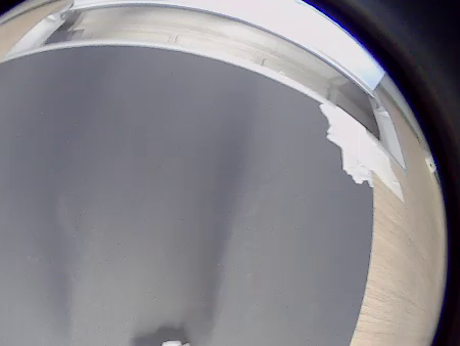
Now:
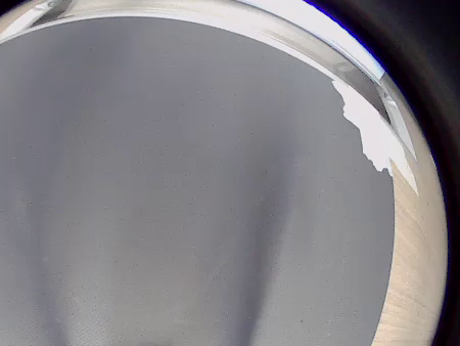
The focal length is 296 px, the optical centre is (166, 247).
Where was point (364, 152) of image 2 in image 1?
[344, 168]
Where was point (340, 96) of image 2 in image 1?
[326, 119]
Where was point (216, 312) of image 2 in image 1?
[219, 297]
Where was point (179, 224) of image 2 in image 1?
[191, 230]
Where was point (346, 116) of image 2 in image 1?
[330, 138]
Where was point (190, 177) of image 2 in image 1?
[199, 195]
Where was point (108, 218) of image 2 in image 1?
[137, 225]
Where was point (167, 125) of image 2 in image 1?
[181, 153]
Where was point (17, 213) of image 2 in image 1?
[60, 219]
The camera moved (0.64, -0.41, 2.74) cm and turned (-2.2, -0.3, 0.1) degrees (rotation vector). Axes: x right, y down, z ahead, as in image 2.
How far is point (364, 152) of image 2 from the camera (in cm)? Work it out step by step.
Same point in image 1: (344, 168)
Lens distortion: too large to triangulate
Depth by eye ≈ 8.6 cm
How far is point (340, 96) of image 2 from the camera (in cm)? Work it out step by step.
Same point in image 1: (326, 119)
Lens distortion: too large to triangulate
Depth by eye ≈ 8.6 cm
